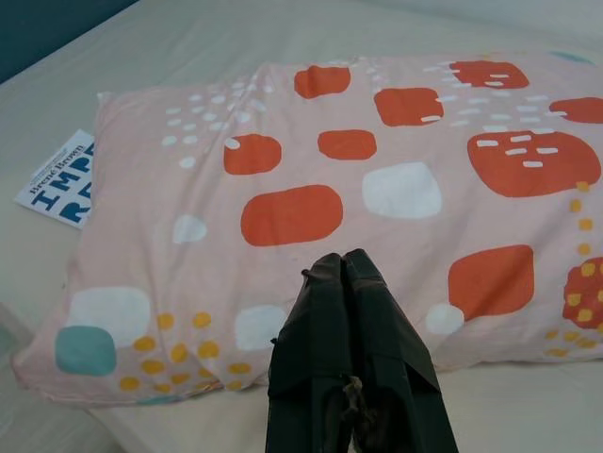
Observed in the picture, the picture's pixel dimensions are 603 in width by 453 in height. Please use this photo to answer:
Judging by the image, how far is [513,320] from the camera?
0.265 metres

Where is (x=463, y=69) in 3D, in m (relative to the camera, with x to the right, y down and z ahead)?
(0.155, -0.148, 0.369)

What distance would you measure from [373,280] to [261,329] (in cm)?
20.3

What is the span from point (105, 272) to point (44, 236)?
288 mm

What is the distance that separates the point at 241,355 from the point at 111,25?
3.091 ft

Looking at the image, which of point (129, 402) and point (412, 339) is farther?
point (129, 402)

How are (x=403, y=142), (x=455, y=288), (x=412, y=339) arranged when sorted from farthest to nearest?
(x=403, y=142), (x=455, y=288), (x=412, y=339)

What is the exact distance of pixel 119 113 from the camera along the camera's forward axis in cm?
40.7

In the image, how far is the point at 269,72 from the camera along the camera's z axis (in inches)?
15.55

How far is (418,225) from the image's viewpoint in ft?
0.895

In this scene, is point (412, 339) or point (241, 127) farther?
point (241, 127)

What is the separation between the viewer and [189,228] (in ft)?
0.960

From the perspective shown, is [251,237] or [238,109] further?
[238,109]

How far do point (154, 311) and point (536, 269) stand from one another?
0.270m

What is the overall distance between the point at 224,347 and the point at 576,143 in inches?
12.07

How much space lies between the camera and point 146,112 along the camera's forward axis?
15.38 inches

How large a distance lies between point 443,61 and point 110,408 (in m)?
0.462

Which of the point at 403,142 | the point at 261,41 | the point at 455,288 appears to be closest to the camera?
the point at 455,288

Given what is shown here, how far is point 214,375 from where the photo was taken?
0.940 feet

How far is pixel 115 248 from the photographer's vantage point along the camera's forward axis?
302 mm

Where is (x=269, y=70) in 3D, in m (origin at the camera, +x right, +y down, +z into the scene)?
(-0.033, -0.159, 0.399)

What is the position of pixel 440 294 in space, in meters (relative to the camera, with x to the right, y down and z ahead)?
(0.094, 0.048, 0.262)

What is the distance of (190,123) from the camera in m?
0.360
